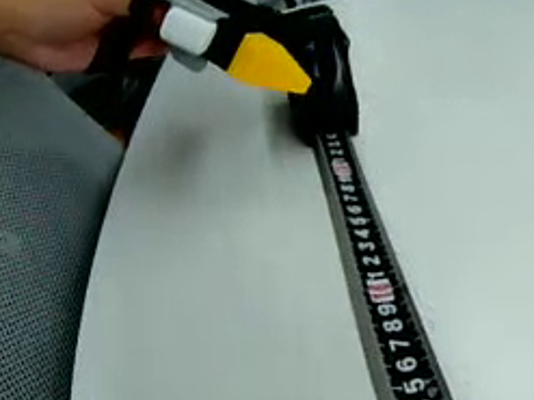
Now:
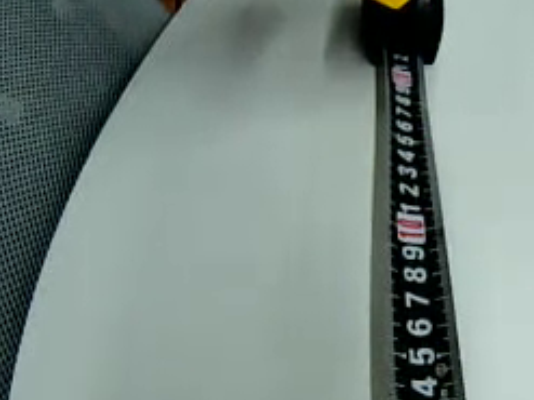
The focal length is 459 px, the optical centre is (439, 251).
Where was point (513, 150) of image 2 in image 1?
[442, 181]
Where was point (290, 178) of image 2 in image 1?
[271, 248]
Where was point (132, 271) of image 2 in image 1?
[158, 351]
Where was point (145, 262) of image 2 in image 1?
[168, 342]
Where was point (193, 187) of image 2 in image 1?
[191, 275]
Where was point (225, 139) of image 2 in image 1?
[207, 233]
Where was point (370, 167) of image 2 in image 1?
[333, 224]
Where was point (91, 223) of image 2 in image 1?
[109, 326]
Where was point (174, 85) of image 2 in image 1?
[147, 202]
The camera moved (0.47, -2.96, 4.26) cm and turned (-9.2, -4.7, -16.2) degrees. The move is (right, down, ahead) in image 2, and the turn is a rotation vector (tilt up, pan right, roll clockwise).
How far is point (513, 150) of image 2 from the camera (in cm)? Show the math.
Same point in image 1: (442, 181)
Lens distortion: small
Corrected for the turn = (442, 181) rotated by (9.2, 4.7, 16.2) degrees = (511, 113)
Parallax in y = 113 - 150 = -37 px
Pixels from centre = 113 - 251 = -138 px
Depth = (focal length * move down - pixels from centre * move ahead) / parallax = (459 * (-2.96) - (-138) * 4.26) / (-37) = (-1358.64 - (-587.88)) / (-37) = -770.76 / (-37) = 20.8 cm
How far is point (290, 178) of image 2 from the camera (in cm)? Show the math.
Same point in image 1: (271, 248)
Lens distortion: too large to triangulate
Estimated depth ~ 20.3 cm
